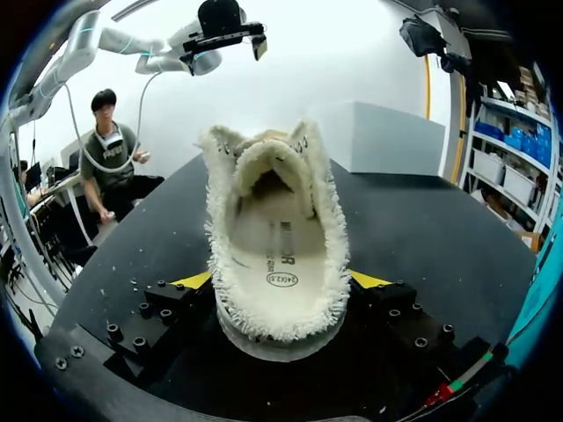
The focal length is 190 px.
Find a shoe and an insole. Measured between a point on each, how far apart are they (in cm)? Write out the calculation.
Shoe: pixel (277, 221), depth ≈ 14.7 cm
Insole: pixel (280, 265), depth ≈ 10.9 cm
Offset across the image ≈ 2.4 cm
Depth offset = 14.7 - 10.9 = 3.8 cm
Distance = sqrt(offset across the image^2 + depth offset^2) = sqrt(2.4^2 + 3.8^2) = 4.5 cm
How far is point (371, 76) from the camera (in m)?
1.16
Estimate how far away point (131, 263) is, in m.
0.13
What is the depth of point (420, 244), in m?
0.15
